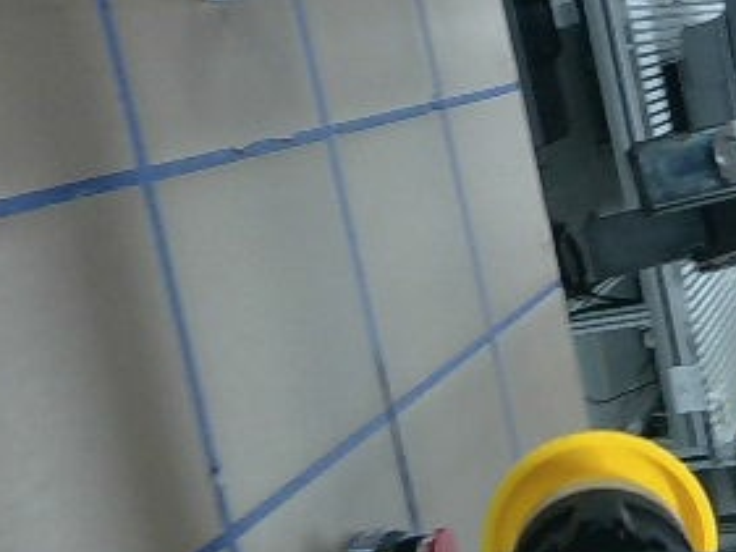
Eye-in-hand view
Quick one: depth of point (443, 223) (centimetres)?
I'd estimate 113.1 cm.

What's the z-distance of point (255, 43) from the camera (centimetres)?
The depth is 90.6 cm.

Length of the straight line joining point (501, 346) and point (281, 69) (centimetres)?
Just about 40.4 cm.

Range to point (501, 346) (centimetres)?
Roughly 120.5 cm.

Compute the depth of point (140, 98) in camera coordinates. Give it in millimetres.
About 787 mm.

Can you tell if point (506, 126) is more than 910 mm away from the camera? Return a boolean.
True

